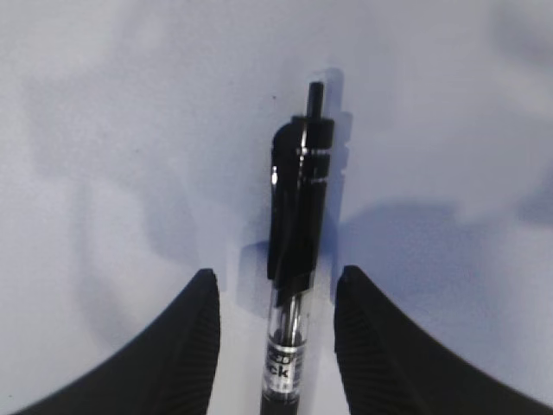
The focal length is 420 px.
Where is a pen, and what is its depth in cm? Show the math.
Position in the image: (302, 144)
Endpoints: (269, 245), (317, 251)
Span in the image = √((317 − 269)² + (251 − 245)²) = 48 px
Real span ≈ 1.3 cm
Distance from the camera = focal length × real span ÷ span in the image = 420 × 1.3 ÷ 48 = 11.4 cm
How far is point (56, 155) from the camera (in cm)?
13.2
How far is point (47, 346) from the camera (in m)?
0.15
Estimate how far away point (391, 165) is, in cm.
11.6
